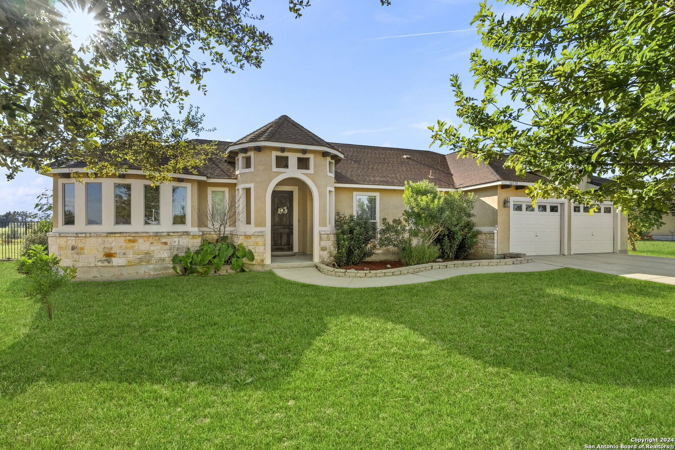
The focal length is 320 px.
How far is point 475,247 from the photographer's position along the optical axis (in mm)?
13992

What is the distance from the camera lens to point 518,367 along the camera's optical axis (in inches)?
160

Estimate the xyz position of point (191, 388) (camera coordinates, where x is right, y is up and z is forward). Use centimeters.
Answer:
(-166, -185, 359)

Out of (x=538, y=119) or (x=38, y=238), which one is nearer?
(x=538, y=119)

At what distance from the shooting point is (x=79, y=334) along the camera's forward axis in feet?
17.3

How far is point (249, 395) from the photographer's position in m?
3.45

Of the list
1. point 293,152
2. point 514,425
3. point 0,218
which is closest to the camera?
point 514,425

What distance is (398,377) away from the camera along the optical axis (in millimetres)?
3838

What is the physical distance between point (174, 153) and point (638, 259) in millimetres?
17932

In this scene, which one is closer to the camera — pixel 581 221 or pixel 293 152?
pixel 293 152

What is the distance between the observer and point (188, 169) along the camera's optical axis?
11.3 metres

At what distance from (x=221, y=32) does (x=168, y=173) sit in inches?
210

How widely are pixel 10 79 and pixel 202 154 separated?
7.94 m

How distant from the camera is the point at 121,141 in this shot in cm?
672

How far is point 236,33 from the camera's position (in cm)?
526

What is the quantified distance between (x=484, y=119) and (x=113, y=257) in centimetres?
1143

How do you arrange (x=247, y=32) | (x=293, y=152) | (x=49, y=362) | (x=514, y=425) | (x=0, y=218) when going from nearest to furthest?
(x=514, y=425) → (x=49, y=362) → (x=247, y=32) → (x=293, y=152) → (x=0, y=218)

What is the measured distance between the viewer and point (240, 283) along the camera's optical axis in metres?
8.95

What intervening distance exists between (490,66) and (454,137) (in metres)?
1.20

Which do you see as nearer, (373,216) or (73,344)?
(73,344)

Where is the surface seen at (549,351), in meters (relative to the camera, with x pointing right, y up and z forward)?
(3.04, -1.81, 4.54)

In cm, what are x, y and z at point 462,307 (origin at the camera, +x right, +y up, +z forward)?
(263, -174, 666)

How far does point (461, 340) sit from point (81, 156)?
7690 mm
